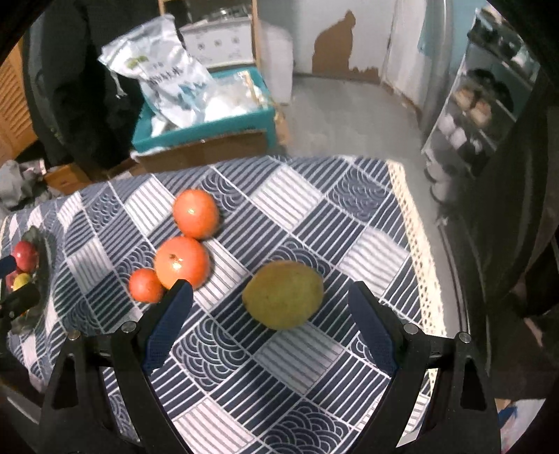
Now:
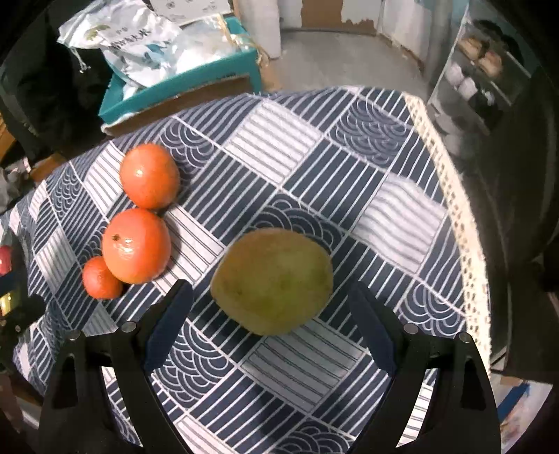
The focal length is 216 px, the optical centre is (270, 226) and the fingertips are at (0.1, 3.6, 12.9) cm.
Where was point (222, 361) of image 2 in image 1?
[240, 353]
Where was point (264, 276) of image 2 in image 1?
[281, 289]
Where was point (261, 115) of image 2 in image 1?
[280, 177]
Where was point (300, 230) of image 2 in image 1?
[302, 263]
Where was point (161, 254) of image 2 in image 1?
[202, 272]
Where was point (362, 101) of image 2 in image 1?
[354, 169]
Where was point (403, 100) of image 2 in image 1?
[386, 168]
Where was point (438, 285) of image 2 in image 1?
[400, 305]
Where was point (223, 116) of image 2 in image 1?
[251, 174]
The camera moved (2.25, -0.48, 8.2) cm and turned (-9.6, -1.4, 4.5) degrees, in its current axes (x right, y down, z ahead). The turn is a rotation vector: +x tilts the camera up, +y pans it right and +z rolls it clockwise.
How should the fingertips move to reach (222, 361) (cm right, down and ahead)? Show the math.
Match in image 1: (240, 353)
Lens distortion: large, but it has little effect on this depth
Corrected for the turn = (240, 353) rotated by (9.6, 1.4, -4.5) degrees = (255, 310)
Disparity in y = 310 − 361 = -51 px
Pixels from centre = 310 − 226 = 84 px
Depth = (focal length × move down − pixels from centre × move ahead) / disparity = (216 × (-0.48) − 84 × 8.2) / (-51) = (-103.68 − 688.8) / (-51) = -792.48 / (-51) = 15.5 cm
Right of the camera ≈ -4.1 cm
Down from the camera ≈ 11.6 cm
From the fingertips = (right, down, depth) − fingertips = (-4.1, 11.6, 15.5) − (0.1, 3.6, 12.9) = (-4.2, 8.0, 2.6) cm
Would closing now pinch that exact spot? no
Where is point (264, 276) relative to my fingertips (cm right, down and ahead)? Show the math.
Match in image 1: (281, 289)
Lens distortion: too large to triangulate
Depth by eye ≈ 11.2 cm
Right of the camera = (x − centre x) × depth / focal length = (264 − 270) × 11.2 / 216 = -0.3 cm
Down from the camera = (y − centre y) × depth / focal length = (276 − 226) × 11.2 / 216 = 2.6 cm
From the fingertips = (right, down, depth) − fingertips = (-0.3, 2.6, 11.2) − (0.1, 3.6, 12.9) = (-0.4, -1.0, -1.7) cm
Would closing now pinch that exact spot? maybe
